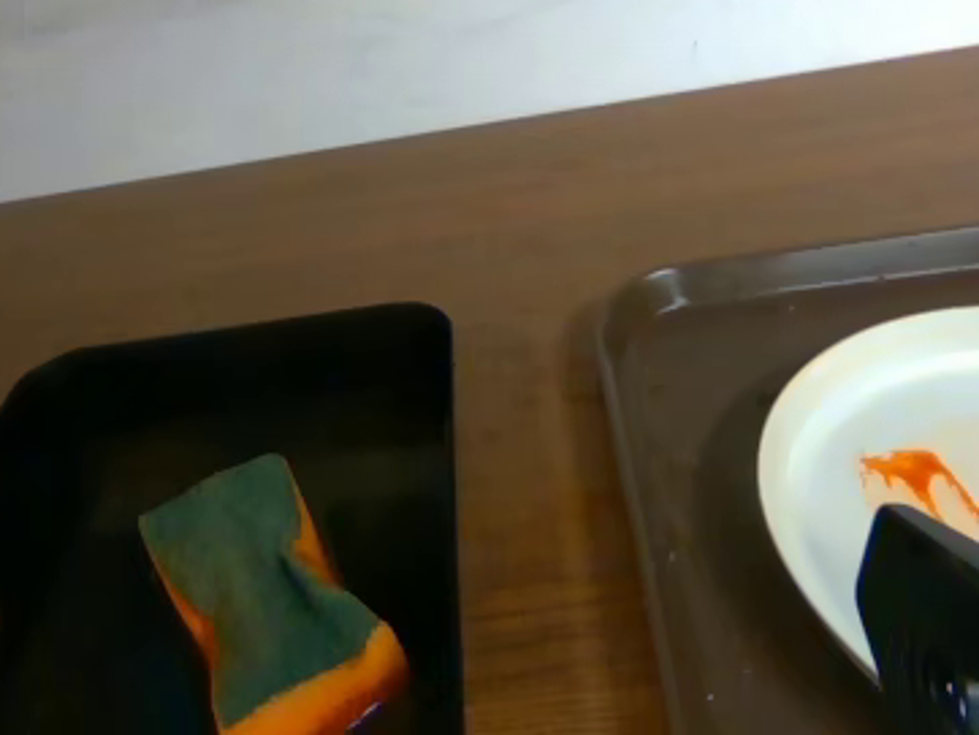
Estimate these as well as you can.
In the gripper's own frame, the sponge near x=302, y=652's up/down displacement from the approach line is 14.1 cm down.
